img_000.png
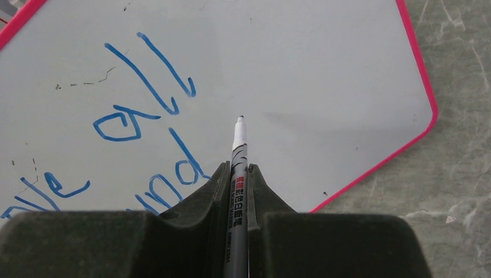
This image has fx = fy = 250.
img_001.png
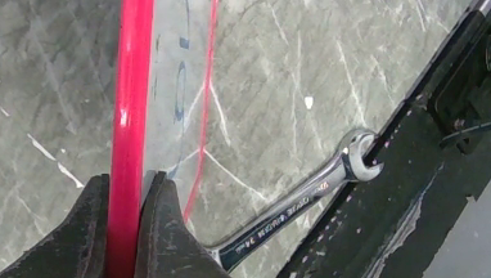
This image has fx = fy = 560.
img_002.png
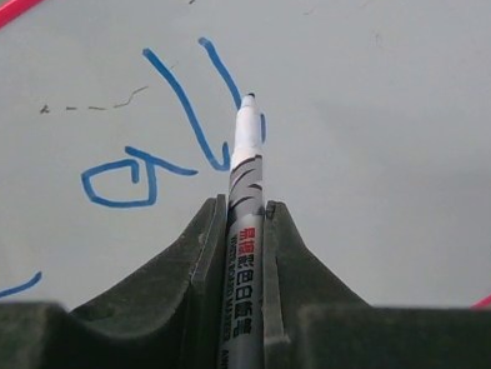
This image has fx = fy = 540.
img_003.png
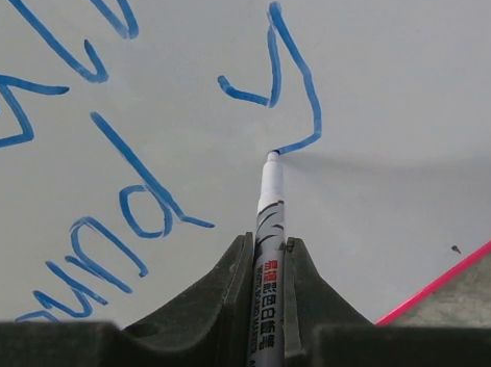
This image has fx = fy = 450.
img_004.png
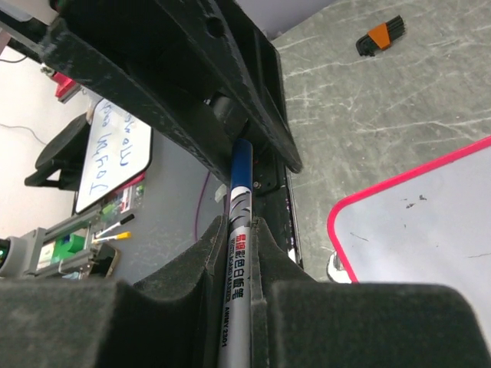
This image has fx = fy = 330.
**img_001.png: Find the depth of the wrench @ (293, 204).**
About 448 millimeters

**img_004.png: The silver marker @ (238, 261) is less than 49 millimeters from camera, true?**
No

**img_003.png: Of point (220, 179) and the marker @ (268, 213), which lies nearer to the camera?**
The marker @ (268, 213)

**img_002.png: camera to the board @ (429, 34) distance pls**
About 238 millimeters

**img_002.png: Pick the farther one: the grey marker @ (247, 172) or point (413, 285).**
Point (413, 285)

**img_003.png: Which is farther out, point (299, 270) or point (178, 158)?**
Point (178, 158)

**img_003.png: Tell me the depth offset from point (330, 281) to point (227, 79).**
About -64 millimeters

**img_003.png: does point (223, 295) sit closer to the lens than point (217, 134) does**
Yes

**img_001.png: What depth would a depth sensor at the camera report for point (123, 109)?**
About 99 millimeters

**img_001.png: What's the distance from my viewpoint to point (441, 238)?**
About 542 millimeters

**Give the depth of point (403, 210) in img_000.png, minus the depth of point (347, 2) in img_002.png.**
64 millimeters

